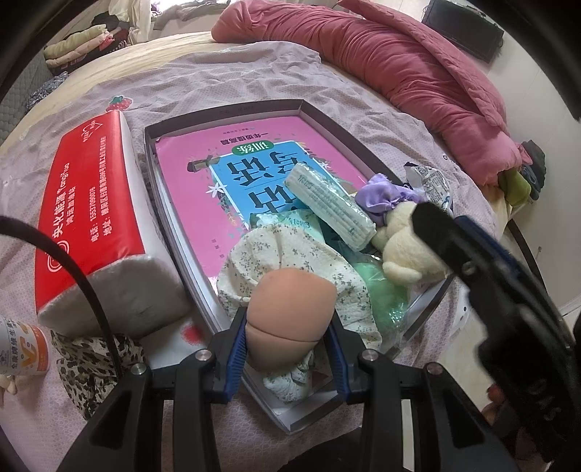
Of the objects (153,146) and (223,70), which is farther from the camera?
(223,70)

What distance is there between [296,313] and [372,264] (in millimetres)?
79

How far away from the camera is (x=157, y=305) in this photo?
0.107 metres

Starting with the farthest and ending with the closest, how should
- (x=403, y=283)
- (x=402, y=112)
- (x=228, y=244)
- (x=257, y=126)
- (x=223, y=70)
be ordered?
1. (x=402, y=112)
2. (x=223, y=70)
3. (x=257, y=126)
4. (x=228, y=244)
5. (x=403, y=283)

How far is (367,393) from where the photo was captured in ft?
0.199

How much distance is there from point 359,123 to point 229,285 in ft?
1.135

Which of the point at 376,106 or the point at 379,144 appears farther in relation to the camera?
the point at 376,106

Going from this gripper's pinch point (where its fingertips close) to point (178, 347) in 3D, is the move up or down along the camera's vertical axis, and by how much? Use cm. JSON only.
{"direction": "down", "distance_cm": 2.8}

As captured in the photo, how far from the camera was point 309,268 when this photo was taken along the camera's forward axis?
0.123 meters

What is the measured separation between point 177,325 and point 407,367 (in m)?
0.137

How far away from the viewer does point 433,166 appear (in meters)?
0.296

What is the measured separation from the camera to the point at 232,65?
0.388 metres

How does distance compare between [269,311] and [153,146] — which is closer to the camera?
[269,311]

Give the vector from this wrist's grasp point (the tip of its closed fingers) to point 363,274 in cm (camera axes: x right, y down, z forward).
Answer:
(4.9, -2.1, 0.8)

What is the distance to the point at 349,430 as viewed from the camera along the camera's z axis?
0.135 m

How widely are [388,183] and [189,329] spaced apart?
180 mm

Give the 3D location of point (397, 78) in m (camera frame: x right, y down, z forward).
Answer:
(0.294, -0.470, 0.405)

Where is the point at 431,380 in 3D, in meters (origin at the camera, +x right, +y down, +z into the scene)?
(0.050, 0.044, 0.056)

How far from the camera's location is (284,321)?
0.090m

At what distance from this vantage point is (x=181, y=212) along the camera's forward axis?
0.567 feet

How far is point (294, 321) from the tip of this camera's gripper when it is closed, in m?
0.041

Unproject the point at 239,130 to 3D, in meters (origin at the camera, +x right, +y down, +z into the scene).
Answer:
(-0.059, -0.152, 0.242)

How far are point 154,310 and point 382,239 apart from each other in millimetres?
154

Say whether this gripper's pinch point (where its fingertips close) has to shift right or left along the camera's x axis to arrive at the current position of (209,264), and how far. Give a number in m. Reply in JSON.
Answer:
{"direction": "left", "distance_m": 0.057}

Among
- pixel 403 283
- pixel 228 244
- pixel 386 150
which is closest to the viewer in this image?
pixel 403 283

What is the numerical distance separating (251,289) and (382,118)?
1.261 feet

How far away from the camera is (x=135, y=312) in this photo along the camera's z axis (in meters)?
0.097
